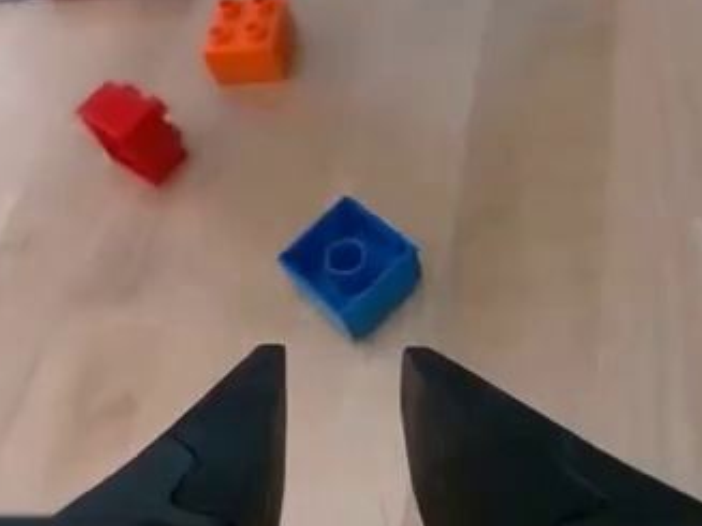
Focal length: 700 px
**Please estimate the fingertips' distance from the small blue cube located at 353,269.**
4 inches

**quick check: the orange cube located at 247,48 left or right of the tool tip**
left

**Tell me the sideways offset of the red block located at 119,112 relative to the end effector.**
left by 3 inches

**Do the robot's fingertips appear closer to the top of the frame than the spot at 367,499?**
yes

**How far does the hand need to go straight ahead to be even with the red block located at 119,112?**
7 inches

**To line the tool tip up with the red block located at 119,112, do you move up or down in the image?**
up

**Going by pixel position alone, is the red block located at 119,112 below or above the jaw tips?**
above

